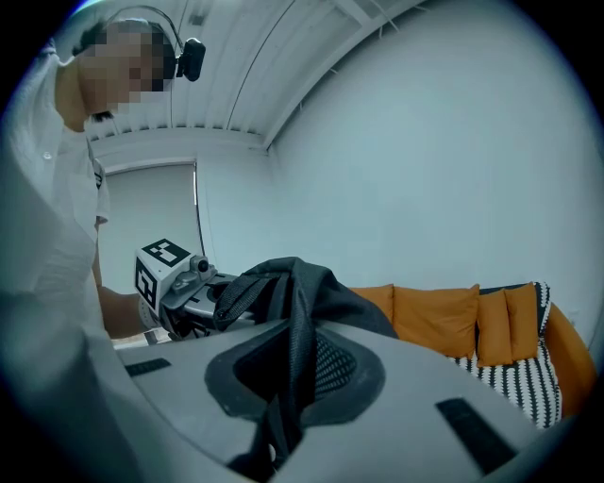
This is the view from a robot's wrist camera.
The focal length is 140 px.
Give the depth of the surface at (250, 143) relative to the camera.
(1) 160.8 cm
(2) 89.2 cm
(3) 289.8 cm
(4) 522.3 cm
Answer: 1
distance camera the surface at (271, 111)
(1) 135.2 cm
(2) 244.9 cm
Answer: 1
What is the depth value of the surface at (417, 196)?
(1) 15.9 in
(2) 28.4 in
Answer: 2
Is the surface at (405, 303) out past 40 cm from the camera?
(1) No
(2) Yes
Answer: 2
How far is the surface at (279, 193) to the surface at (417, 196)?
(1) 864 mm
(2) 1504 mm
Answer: 2
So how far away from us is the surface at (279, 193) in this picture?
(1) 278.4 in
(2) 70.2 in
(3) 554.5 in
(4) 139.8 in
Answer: 2
